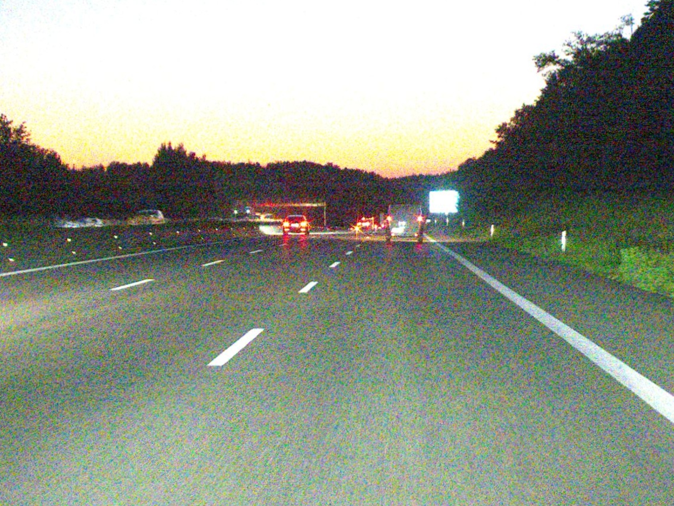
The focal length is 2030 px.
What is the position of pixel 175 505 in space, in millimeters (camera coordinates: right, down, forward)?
(-837, 1298, 10591)

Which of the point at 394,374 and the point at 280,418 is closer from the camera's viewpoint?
the point at 280,418

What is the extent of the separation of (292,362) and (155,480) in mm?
8535

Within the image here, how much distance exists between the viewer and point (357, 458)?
41.3 ft

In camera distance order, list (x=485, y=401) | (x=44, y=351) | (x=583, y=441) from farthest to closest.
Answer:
(x=44, y=351) > (x=485, y=401) > (x=583, y=441)

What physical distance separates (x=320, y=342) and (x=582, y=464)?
442 inches

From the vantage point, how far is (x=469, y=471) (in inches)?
467

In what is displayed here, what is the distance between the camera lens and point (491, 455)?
41.9 ft

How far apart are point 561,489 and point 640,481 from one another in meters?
0.68

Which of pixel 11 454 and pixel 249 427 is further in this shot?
pixel 249 427

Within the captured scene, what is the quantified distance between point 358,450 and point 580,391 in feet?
15.8

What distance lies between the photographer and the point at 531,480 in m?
11.6

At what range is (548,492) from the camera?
36.2ft

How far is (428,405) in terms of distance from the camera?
16002mm

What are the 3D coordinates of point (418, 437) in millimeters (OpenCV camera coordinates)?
(549, 1236, 13727)

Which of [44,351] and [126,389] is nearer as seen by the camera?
[126,389]

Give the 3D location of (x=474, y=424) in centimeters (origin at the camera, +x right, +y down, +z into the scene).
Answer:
(98, 122, 1452)

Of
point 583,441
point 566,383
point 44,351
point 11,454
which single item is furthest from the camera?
point 44,351

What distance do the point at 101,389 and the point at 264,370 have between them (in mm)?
2442

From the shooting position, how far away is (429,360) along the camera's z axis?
68.2ft

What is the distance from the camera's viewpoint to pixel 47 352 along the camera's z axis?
21.1 meters

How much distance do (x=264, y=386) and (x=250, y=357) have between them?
11.6 feet

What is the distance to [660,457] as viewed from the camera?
1294 cm
